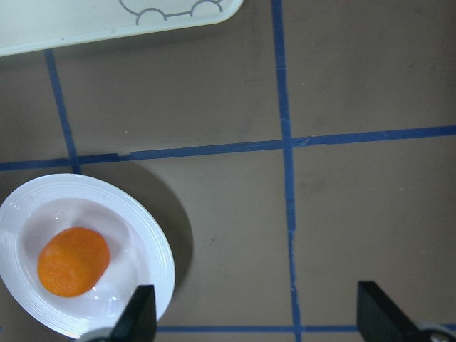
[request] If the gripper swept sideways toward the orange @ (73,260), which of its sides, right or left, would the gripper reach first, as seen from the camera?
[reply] right
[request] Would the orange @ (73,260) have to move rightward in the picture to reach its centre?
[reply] yes
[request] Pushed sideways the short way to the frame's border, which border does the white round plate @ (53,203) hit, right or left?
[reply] left
